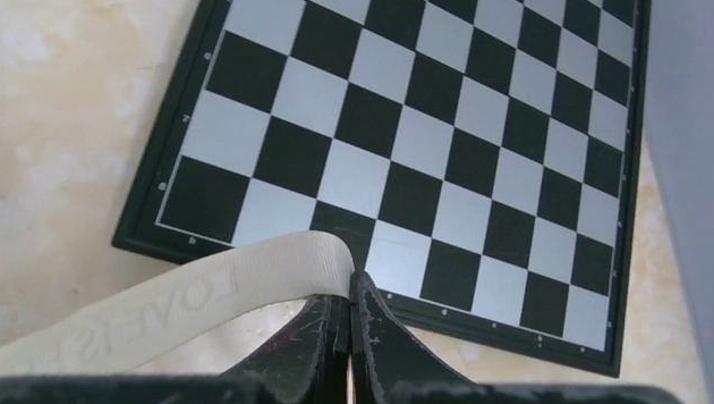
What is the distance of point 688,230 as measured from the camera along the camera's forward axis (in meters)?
0.400

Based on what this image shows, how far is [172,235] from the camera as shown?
0.230 m

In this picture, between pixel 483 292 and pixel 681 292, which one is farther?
pixel 681 292

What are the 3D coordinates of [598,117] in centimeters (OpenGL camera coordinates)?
(17.5, 6.1, -35.2)

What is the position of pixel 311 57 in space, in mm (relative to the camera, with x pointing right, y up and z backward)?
(-25, 79, -272)

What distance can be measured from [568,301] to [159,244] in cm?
24.8

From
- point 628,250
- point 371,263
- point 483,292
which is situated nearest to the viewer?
point 371,263

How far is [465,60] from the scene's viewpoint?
0.313m

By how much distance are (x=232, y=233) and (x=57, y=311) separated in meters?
0.087

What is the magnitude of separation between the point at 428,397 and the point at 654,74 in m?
0.478

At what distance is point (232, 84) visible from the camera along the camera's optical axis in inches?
9.96

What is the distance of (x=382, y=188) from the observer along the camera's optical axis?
0.275 metres

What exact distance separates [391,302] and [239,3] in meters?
0.179

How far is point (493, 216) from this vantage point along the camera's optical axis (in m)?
0.301

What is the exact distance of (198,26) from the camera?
0.824 feet

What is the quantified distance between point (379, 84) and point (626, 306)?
22.6cm

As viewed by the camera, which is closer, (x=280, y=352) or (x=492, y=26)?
(x=280, y=352)

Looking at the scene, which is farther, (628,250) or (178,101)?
(628,250)

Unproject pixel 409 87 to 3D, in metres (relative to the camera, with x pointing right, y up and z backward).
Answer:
(0.031, 0.068, -0.293)

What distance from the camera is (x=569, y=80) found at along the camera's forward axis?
0.346m

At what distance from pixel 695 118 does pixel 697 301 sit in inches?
6.05

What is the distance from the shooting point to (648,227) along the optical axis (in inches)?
15.08

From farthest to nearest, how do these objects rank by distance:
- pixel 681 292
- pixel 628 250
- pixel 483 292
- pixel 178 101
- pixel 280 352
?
pixel 681 292 → pixel 628 250 → pixel 483 292 → pixel 178 101 → pixel 280 352
